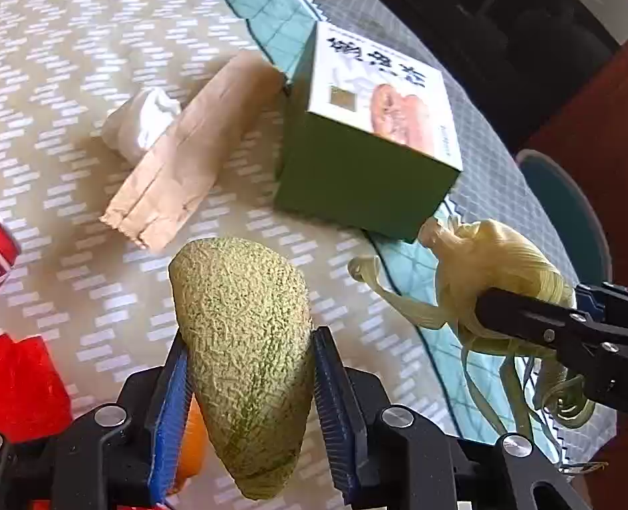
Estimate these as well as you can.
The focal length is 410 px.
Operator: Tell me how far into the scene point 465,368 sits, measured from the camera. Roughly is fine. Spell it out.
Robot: twenty-four centimetres
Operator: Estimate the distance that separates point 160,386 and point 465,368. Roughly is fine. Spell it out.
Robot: twenty centimetres
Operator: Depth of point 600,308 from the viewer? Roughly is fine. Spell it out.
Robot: seventeen centimetres
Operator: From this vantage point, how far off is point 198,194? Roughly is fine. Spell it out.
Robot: twenty centimetres
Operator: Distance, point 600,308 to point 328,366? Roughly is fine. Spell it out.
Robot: fifteen centimetres
